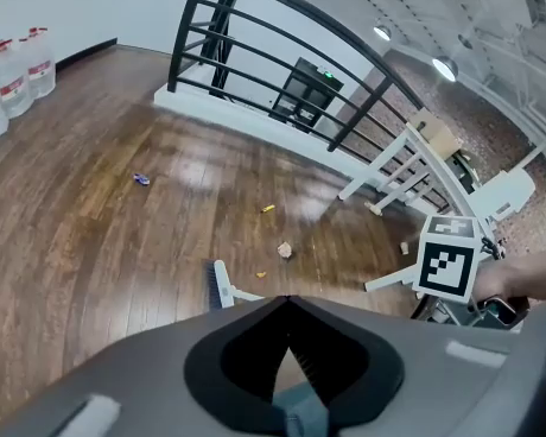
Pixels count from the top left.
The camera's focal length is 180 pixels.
How much more distant from the viewpoint is the spot at (416, 188) than the spot at (227, 293), in m? Round it. Answer in JSON.
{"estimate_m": 1.5}

For the spot at (230, 59) and the spot at (232, 126), whose distance to the camera is larger? Answer in JSON.
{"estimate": "spot at (230, 59)"}

Which of the spot at (359, 234) and the spot at (389, 57) is the camera farther from? Answer in JSON.
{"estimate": "spot at (389, 57)"}

What is the depth value of the spot at (247, 67), in m? Round it. Answer in JSON.
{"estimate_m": 4.2}

how far the spot at (232, 126) from the spot at (359, 234)
[m] Round it. Answer in JSON.
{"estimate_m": 1.3}

Compute the norm of the vector from the spot at (227, 293) to the spot at (389, 57). [m] Round it. Answer in JSON.
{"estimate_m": 7.9}

Determine the distance from the spot at (247, 67) to the spot at (230, 59). [m] Round it. Answer in JSON.
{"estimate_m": 0.5}

